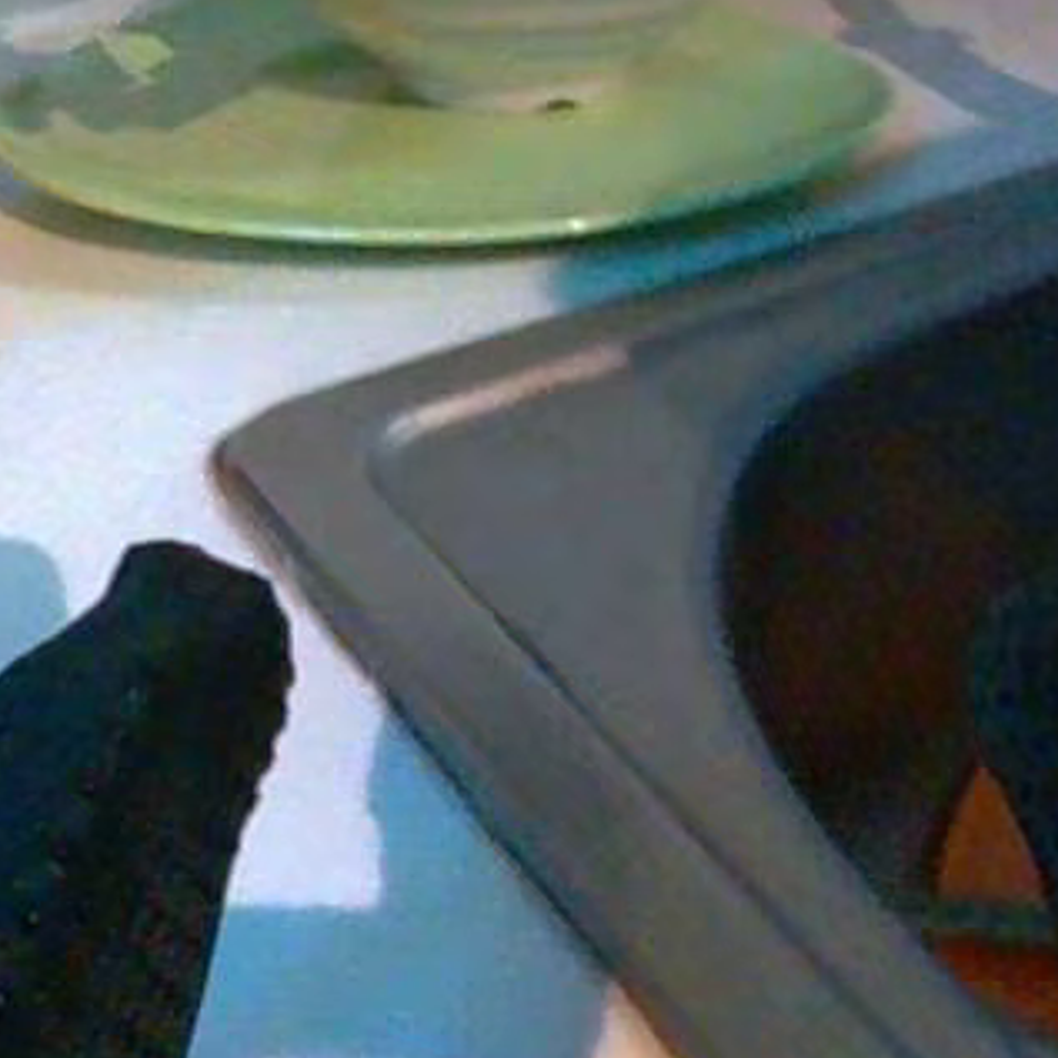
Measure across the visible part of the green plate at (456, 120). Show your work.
Physical span ≈ 22.0 cm
Edges: (10, 85), (846, 151)
Span in the image = √((846 - 10)² + (151 - 85)²) = 839 px
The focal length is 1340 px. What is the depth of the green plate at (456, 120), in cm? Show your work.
Depth = focal length · physical span / span in the image = 1340 · 22.0 / 839 = 35.1 cm
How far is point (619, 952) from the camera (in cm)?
15.6
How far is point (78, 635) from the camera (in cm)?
8.4
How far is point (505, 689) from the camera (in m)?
0.190
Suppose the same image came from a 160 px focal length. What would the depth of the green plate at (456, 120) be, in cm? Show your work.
Depth = focal length · physical span / span in the image = 160 · 22.0 / 839 = 4.2 cm
